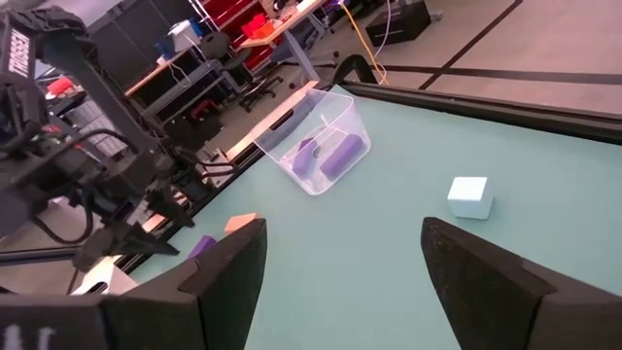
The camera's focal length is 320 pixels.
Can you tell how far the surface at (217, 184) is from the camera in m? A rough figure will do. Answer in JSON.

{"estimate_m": 0.6}

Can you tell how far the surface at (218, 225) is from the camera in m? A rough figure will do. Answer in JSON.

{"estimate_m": 0.6}

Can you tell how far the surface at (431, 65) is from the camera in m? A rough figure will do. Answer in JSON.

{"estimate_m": 2.2}

